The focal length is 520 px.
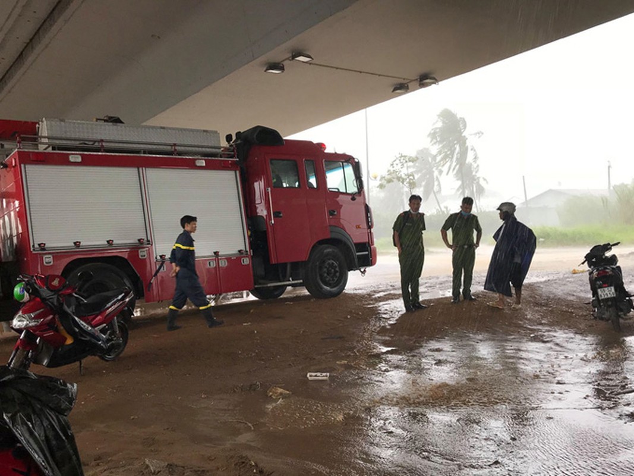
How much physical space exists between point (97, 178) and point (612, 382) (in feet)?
22.7

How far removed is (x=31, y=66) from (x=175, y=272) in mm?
6329

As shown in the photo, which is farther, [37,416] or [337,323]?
[337,323]

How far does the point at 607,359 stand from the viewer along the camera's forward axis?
5242 millimetres

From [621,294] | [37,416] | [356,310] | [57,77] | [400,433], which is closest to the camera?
[37,416]

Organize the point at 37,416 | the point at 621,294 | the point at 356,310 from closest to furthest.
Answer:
the point at 37,416
the point at 621,294
the point at 356,310

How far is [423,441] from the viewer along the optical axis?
3354 millimetres

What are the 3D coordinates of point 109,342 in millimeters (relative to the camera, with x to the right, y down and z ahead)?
(-2168, 1088, 5500)

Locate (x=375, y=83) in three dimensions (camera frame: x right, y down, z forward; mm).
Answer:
(1146, -3033, 10278)

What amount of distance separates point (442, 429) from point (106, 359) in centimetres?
390

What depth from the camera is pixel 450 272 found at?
18109 millimetres

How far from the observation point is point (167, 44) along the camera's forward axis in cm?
982

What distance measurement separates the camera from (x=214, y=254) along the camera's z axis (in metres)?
8.64

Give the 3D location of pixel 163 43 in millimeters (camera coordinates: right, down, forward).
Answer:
(-2892, -3659, 9896)

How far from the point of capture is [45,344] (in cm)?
494

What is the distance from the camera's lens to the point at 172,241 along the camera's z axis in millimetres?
8174

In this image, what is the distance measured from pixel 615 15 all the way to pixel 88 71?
990cm

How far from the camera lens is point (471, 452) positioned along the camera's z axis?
3.16 meters

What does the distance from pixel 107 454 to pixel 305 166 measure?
711cm

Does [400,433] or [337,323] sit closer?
[400,433]

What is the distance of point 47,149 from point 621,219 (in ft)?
86.0

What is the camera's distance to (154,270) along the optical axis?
7955mm

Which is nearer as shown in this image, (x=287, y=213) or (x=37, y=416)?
(x=37, y=416)
